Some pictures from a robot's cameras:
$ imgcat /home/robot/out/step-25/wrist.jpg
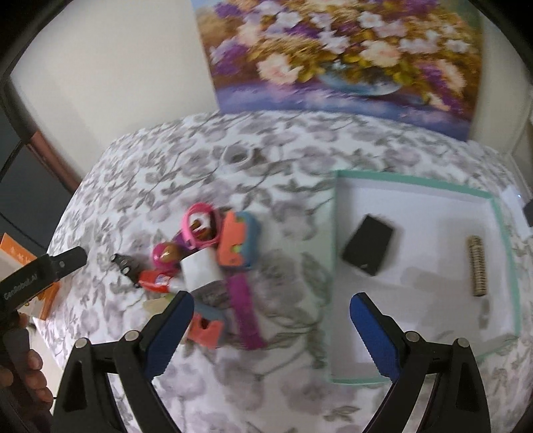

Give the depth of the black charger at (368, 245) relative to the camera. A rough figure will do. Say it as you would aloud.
eighteen centimetres
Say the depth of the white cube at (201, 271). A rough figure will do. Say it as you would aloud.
twenty-one centimetres
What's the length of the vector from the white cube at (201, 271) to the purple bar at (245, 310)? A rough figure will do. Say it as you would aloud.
six centimetres
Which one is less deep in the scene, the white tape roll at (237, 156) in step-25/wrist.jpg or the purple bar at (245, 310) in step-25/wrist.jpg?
the purple bar
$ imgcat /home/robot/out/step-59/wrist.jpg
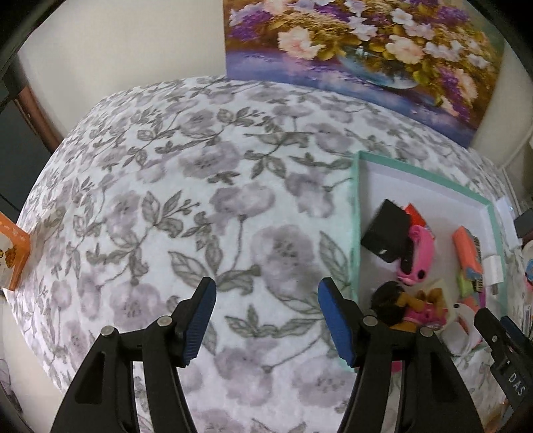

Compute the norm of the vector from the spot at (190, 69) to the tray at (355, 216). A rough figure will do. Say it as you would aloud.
fifty centimetres
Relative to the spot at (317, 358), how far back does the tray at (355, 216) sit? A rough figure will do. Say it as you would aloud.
three centimetres
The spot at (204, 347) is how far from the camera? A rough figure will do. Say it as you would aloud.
sixteen centimetres
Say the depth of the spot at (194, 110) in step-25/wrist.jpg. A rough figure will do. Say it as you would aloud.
forty-four centimetres
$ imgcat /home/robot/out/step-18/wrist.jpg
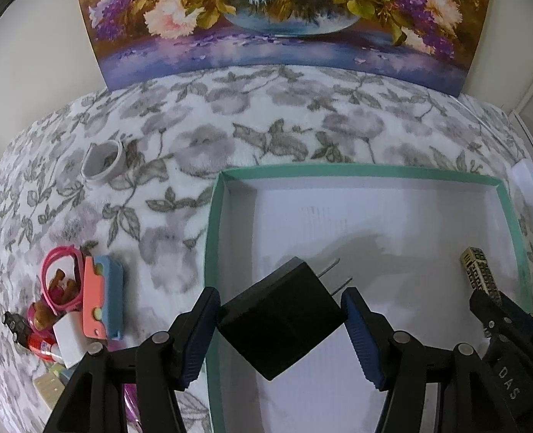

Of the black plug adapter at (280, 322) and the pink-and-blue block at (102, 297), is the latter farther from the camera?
yes
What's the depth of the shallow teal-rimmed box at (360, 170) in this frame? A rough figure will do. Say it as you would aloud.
seventeen centimetres
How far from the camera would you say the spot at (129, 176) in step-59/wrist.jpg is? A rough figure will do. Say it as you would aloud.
twenty-four centimetres
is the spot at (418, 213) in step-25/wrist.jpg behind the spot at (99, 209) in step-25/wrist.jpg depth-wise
no
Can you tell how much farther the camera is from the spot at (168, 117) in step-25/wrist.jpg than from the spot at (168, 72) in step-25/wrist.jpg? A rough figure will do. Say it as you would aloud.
eleven centimetres
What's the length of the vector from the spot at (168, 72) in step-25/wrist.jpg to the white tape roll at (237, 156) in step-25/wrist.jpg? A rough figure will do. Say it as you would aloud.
thirty-seven centimetres
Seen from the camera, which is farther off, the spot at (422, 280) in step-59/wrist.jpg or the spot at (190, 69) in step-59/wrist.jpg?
the spot at (190, 69) in step-59/wrist.jpg
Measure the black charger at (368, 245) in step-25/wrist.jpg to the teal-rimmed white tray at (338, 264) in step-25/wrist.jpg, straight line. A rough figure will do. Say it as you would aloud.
four centimetres
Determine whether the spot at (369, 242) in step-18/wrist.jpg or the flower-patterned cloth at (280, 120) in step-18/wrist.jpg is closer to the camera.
the spot at (369, 242) in step-18/wrist.jpg
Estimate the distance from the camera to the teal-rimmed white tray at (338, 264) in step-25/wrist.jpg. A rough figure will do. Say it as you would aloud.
twenty-one centimetres
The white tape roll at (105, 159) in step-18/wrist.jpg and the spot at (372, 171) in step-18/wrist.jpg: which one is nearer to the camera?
the spot at (372, 171) in step-18/wrist.jpg
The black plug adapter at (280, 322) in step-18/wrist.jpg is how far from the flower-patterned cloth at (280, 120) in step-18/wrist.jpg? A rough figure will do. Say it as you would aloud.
twenty centimetres
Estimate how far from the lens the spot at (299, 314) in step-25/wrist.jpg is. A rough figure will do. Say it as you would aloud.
nineteen centimetres
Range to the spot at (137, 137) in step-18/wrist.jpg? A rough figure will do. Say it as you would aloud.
twenty-four centimetres
